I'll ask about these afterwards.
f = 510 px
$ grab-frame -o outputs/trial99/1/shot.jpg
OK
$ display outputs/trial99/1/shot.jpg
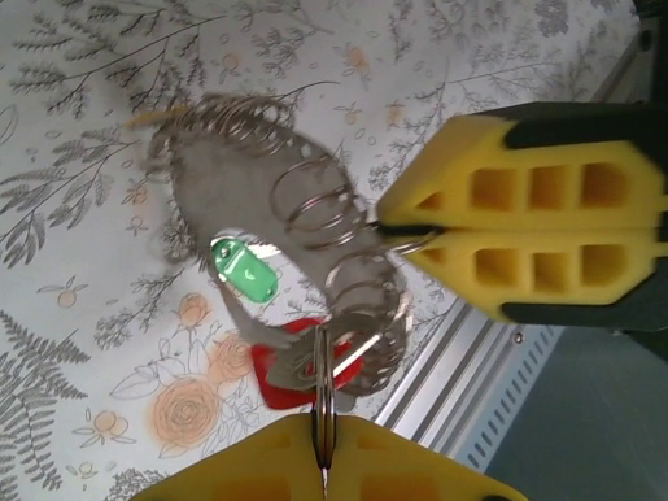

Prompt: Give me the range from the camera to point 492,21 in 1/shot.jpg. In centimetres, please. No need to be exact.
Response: 43 cm or so.

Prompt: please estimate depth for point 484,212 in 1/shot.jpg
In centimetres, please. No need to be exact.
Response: Estimated at 12 cm.

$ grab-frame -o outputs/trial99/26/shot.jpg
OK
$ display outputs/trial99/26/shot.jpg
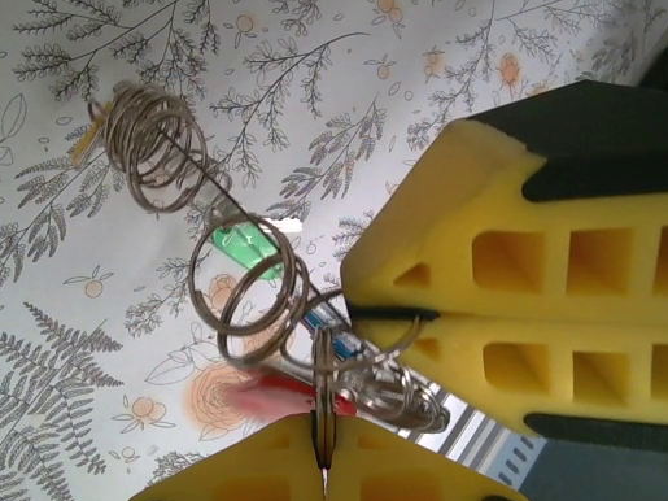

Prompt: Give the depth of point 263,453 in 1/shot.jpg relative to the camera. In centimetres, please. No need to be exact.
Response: Estimated at 8 cm.

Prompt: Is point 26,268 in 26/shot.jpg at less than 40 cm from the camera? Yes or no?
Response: yes

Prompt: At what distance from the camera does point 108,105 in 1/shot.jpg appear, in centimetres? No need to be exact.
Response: Its depth is about 26 cm.

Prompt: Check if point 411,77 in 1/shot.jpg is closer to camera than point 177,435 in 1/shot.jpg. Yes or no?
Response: no

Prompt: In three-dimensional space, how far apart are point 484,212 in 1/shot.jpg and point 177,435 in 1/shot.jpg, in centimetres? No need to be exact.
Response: Best guess: 23 cm.

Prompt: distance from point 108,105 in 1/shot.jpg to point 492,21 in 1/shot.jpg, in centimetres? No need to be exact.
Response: 32 cm or so.

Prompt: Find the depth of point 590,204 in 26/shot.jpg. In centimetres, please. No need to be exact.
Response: The camera is 7 cm from point 590,204 in 26/shot.jpg.

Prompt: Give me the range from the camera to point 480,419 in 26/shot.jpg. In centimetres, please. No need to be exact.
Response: I'd estimate 37 cm.

